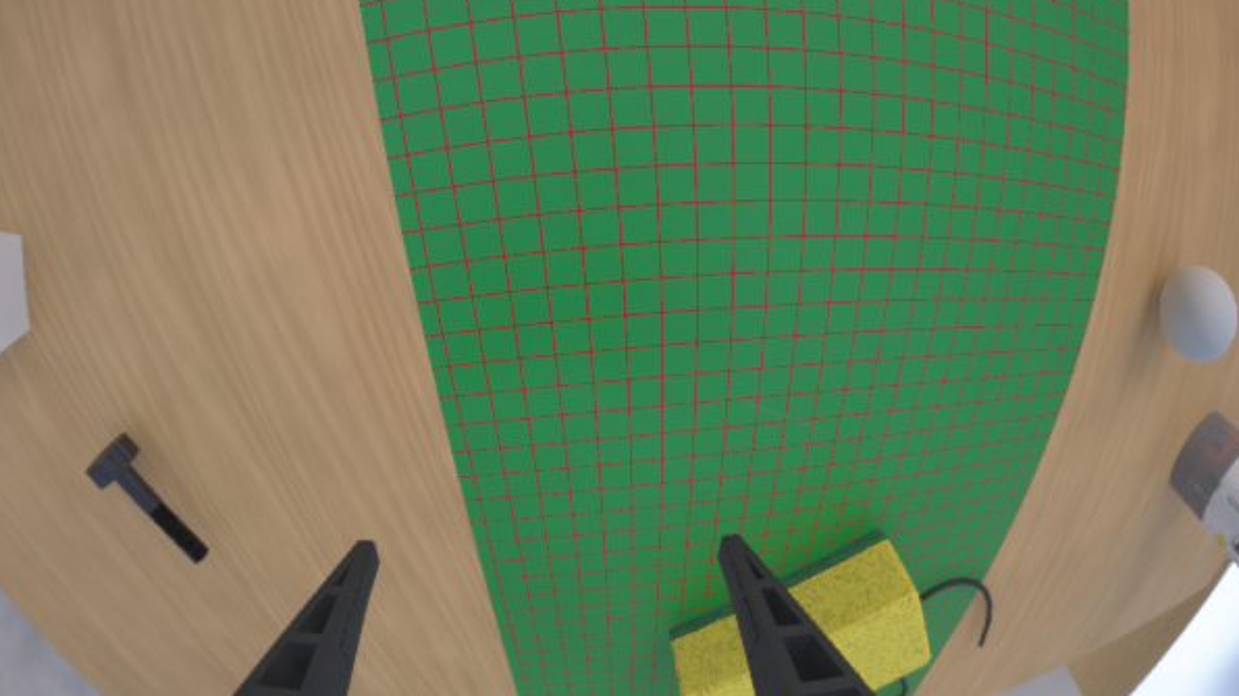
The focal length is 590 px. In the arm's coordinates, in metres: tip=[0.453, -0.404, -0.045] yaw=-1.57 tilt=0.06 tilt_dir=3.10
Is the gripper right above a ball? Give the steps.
Ball: at (1181, 314)
Where the gripper would land: (547, 444)
Offset right in the image ≈ 0.268 m
Offset up in the image ≈ 0.075 m
Image right, in the arm's axes = (cos(yaw), sin(yaw)) = (cos(-1.57), sin(-1.57)) = (0.001, -1.000)
Image up, in the arm's axes = (-sin(yaw), cos(yaw)) = (1.000, 0.001)
Move = offset right · image right + offset up · image up = 0.268 · (0.001, -1.000) + 0.075 · (1.000, 0.001) = (0.075, -0.268) m
New position = tip + move = (0.453, -0.404) + (0.075, -0.268) = (0.528, -0.672) m
Length of the move = √(0.075² + (-0.268)²) = 0.278 m
Lined up (within 0.02 m)? 0.278 ≥ 0.02, so no
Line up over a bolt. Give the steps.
Bolt: at (142, 493)
Where the gripper would land: (547, 444)
Offset right in the image ≈ -0.163 m
Offset up in the image ≈ -0.012 m
Image right, in the arm's axes = (cos(yaw), sin(yaw)) = (cos(-1.57), sin(-1.57)) = (0.001, -1.000)
Image up, in the arm's axes = (-sin(yaw), cos(yaw)) = (1.000, 0.001)
Move = offset right · image right + offset up · image up = -0.163 · (0.001, -1.000) + (-0.012) · (1.000, 0.001) = (-0.012, 0.163) m
New position = tip + move = (0.453, -0.404) + (-0.012, 0.163) = (0.441, -0.241) m
Length of the move = √((-0.012)² + 0.163²) = 0.163 m
Lined up already (within 0.02 m)? 0.163 ≥ 0.02, so no
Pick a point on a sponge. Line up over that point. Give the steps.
Sponge: at (847, 609)
Where the gripper would land: (547, 444)
Offset right in the image ≈ 0.121 m
Offset up in the image ≈ -0.064 m
Image right, in the arm's axes = (cos(yaw), sin(yaw)) = (cos(-1.57), sin(-1.57)) = (0.001, -1.000)
Image up, in the arm's axes = (-sin(yaw), cos(yaw)) = (1.000, 0.001)
Move = offset right · image right + offset up · image up = 0.121 · (0.001, -1.000) + (-0.064) · (1.000, 0.001) = (-0.064, -0.121) m
New position = tip + move = (0.453, -0.404) + (-0.064, -0.121) = (0.389, -0.525) m
Length of the move = √((-0.064)² + (-0.121)²) = 0.137 m
Lined up already (within 0.02 m)? 0.137 ≥ 0.02, so no
